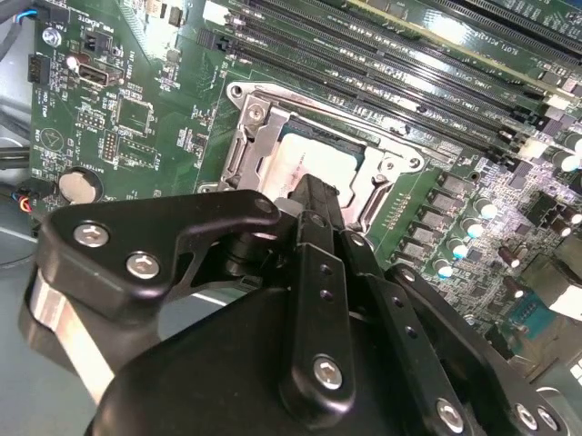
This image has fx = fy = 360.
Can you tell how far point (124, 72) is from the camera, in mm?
171
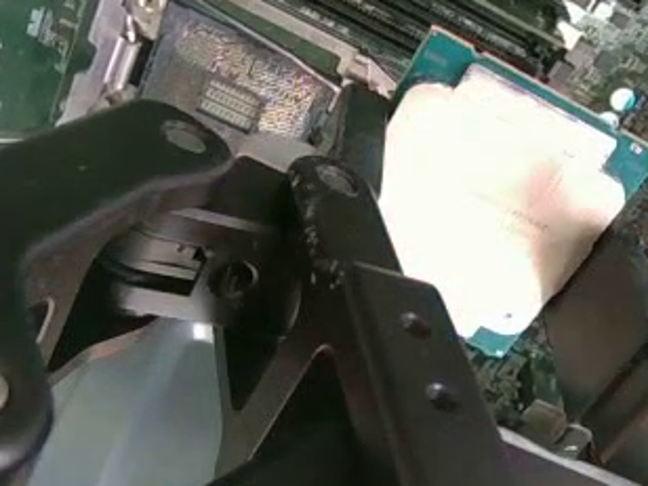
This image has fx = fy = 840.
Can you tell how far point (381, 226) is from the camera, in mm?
106
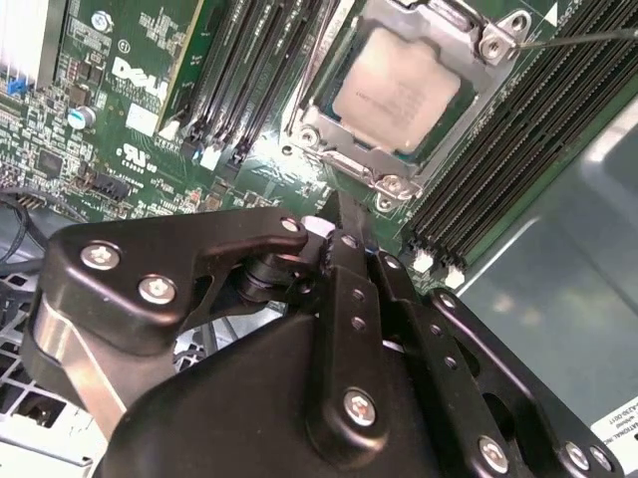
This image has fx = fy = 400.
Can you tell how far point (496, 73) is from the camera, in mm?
166
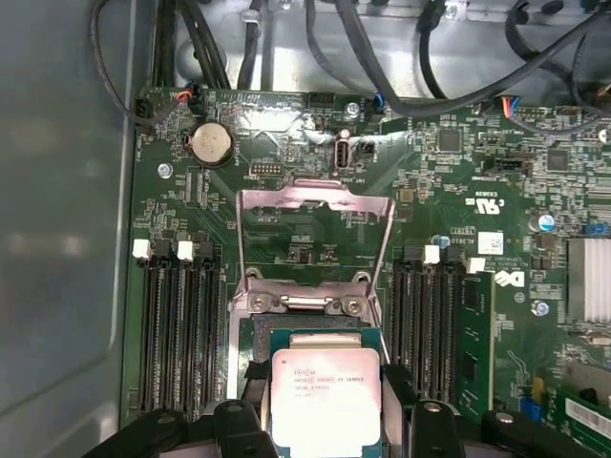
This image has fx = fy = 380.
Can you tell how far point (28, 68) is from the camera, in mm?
119
